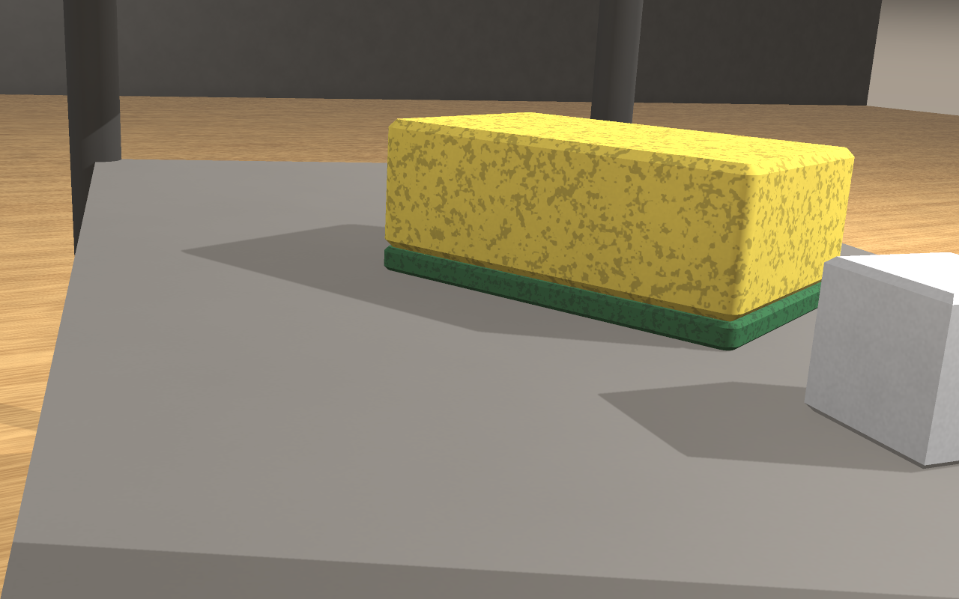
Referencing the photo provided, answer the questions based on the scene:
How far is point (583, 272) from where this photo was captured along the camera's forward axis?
0.755ft

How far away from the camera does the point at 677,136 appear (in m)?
0.254

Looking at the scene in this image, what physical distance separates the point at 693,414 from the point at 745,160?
0.201ft

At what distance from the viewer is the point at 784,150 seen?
0.770 ft

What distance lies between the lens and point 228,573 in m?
0.118

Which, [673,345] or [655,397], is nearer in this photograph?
[655,397]

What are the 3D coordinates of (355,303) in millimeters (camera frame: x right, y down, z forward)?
(-28, 1, 234)

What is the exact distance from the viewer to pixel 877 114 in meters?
4.569

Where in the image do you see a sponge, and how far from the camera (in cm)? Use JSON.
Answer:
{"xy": [618, 219], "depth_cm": 22.2}

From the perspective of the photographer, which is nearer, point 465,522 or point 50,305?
point 465,522

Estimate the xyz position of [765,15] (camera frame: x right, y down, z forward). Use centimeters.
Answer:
(129.4, -128.8, 469.5)

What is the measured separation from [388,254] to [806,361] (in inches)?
4.24

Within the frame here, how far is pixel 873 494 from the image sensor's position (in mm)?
149

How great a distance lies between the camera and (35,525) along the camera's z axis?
4.97 inches

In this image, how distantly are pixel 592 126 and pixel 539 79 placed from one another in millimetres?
3936

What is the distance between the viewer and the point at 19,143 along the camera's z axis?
6.658 ft

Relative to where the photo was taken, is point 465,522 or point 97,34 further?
point 97,34

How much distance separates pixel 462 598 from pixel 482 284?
138mm
